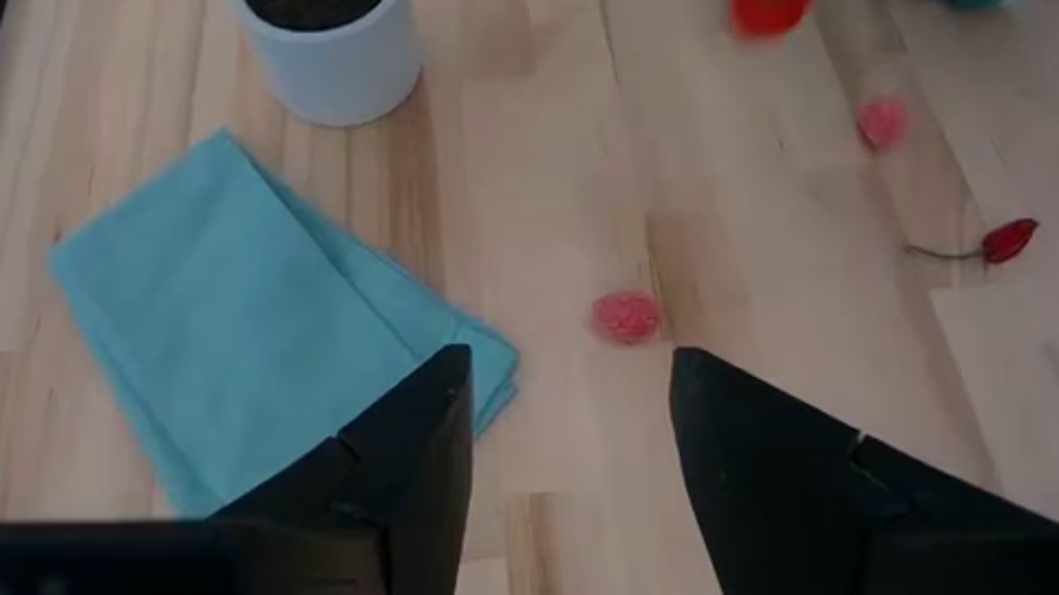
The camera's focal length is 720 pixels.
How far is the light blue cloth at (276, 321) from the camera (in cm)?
34.3
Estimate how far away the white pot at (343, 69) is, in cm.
38.0
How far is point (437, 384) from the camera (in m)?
0.089
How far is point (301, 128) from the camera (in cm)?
42.1
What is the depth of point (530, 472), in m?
0.334
